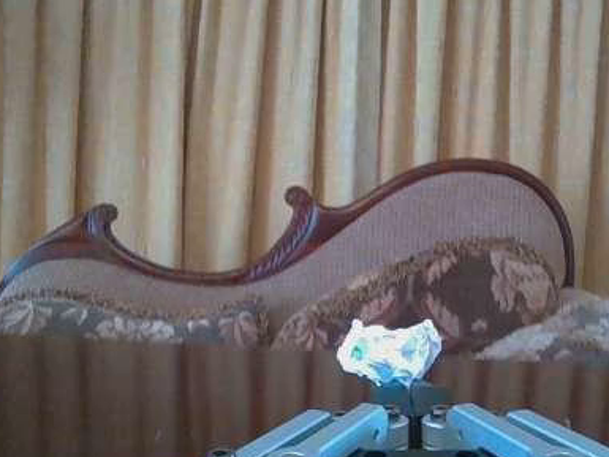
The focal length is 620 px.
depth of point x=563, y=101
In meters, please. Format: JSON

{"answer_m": 2.25}

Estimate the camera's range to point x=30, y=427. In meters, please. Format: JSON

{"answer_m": 0.42}

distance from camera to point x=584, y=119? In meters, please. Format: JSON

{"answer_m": 2.24}

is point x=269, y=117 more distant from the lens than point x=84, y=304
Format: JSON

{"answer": true}

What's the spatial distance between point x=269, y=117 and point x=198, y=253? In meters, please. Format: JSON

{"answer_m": 0.58}

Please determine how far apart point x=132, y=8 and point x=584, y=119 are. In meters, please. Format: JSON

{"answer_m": 1.72}

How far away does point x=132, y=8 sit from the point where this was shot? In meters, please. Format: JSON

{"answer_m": 2.38}

